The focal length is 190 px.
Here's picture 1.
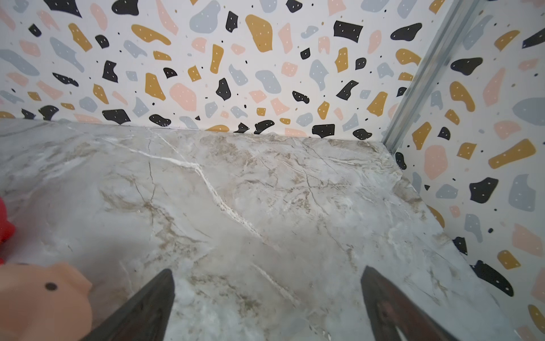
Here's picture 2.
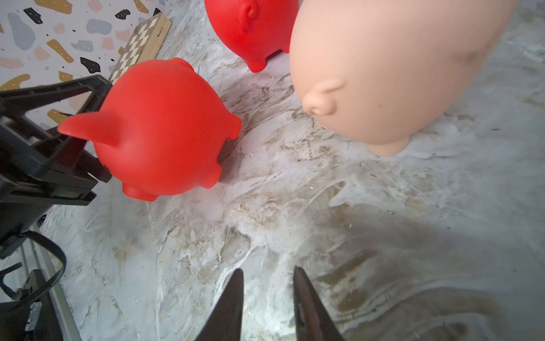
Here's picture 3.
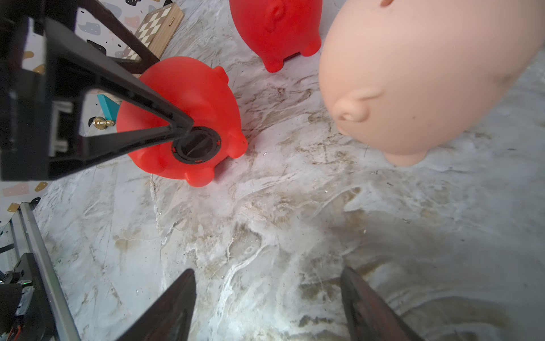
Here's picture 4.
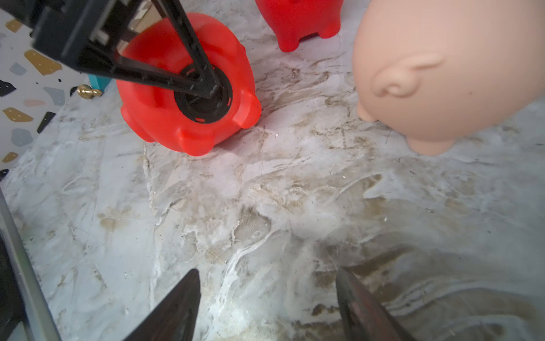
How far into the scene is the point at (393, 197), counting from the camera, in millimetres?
Approximately 139 millimeters.
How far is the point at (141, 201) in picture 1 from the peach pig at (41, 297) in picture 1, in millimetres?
Approximately 170 millimeters.
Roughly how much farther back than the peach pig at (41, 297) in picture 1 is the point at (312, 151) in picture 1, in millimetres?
Approximately 281 millimeters.
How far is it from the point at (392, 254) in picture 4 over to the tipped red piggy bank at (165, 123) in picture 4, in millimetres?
Approximately 184 millimeters.
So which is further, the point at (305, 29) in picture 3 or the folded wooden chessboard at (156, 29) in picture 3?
The folded wooden chessboard at (156, 29) in picture 3.
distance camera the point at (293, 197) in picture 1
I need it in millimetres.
Approximately 320 millimeters.
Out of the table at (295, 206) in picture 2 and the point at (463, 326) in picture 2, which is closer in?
The point at (463, 326) in picture 2.
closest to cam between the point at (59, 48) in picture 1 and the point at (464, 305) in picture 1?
The point at (464, 305) in picture 1.
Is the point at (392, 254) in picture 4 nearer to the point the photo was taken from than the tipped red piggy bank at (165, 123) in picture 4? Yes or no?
Yes.
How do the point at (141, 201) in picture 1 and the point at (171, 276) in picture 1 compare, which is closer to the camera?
The point at (171, 276) in picture 1.
